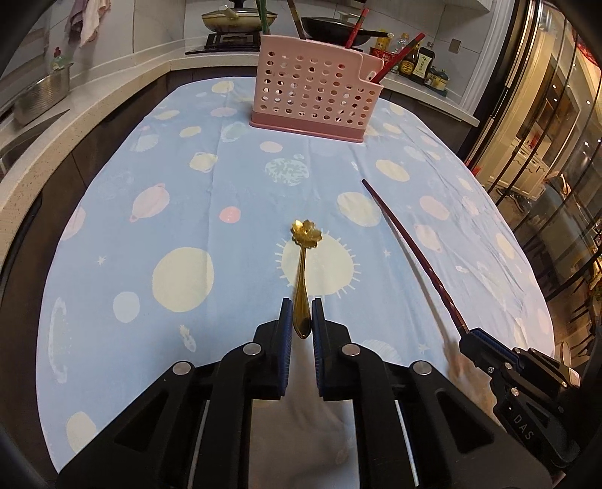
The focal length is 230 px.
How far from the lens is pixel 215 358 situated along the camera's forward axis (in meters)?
0.128

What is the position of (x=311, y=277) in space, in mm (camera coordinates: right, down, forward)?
(7, 26, 178)

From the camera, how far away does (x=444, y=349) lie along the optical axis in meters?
0.156

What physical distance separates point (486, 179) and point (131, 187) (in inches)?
119.81

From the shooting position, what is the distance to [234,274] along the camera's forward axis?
167 mm

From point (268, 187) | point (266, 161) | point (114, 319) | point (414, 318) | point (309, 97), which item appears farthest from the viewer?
point (309, 97)

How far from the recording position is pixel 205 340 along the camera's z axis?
0.133 m

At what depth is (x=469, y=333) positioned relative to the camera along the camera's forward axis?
5.29 inches

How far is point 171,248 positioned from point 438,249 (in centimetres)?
26.7

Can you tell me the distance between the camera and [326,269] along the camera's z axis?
0.607ft

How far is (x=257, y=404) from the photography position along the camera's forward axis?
0.115m

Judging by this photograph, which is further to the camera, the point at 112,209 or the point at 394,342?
the point at 112,209

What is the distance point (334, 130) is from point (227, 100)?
22.2cm

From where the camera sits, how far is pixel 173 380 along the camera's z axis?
0.201 ft

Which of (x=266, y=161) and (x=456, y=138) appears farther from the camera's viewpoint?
(x=456, y=138)

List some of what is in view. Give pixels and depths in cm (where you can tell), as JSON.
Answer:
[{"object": "glass door", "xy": [545, 150]}, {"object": "chopstick", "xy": [418, 253], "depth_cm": 20.9}, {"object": "blue tablecloth", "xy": [180, 210], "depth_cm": 19.2}, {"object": "gold spoon", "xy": [303, 259], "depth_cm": 18.7}, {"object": "pink perforated utensil holder", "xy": [316, 90], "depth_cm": 26.9}]

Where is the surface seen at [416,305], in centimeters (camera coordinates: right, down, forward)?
(9.9, 5.3, 17.9)

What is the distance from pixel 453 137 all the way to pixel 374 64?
885mm
